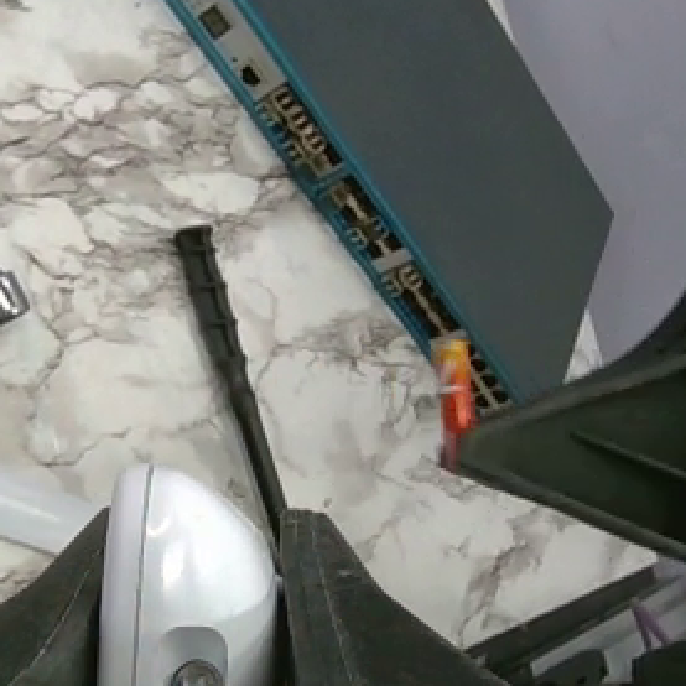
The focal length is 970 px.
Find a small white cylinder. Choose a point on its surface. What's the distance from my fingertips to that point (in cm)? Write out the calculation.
Where the fingertips would meet: pixel (217, 533), depth ≈ 14.9 cm
Small white cylinder: pixel (13, 508), depth ≈ 40.3 cm
Ahead = object depth − fingertip depth = 40.3 − 14.9 = 25.4 cm
Right of the fingertips ≈ -9.6 cm
Down from the fingertips ≈ 2.2 cm
Total distance = √(ahead² + right² + down²) = √(25.4² + (-9.6)² + 2.2²) = 27.2 cm
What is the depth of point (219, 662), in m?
0.102
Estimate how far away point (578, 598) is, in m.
0.721
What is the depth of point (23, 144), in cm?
45.8
